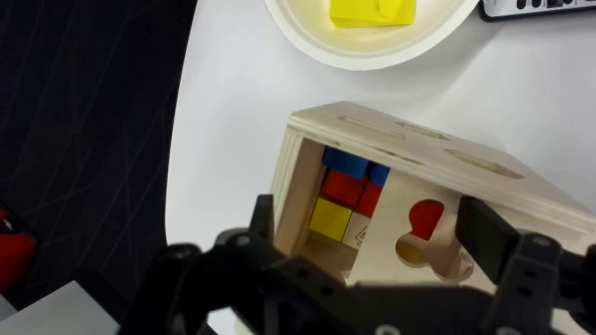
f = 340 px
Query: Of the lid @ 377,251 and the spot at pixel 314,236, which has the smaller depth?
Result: The lid @ 377,251.
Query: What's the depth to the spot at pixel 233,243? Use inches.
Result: 4.5 in.
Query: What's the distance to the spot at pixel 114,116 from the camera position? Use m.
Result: 1.269 m.
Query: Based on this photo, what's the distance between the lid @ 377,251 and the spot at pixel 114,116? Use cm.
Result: 132.0 cm.
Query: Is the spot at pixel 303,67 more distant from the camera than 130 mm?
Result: Yes.
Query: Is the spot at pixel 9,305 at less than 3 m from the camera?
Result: Yes.
